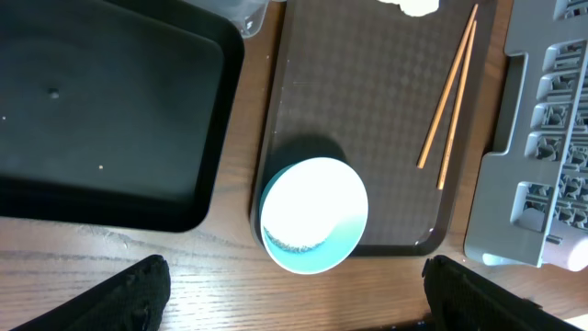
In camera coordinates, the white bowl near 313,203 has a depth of thirty-three centimetres.
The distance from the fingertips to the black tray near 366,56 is thirty-one centimetres.
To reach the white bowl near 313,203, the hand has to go right.
